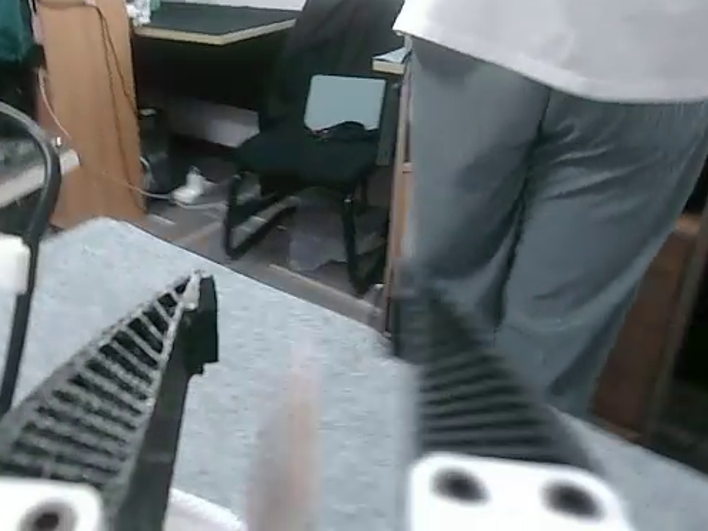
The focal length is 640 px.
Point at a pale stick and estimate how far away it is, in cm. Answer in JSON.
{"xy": [287, 453], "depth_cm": 43.3}
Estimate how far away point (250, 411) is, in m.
0.47
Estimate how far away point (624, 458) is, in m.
0.43
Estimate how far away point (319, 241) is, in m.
1.86
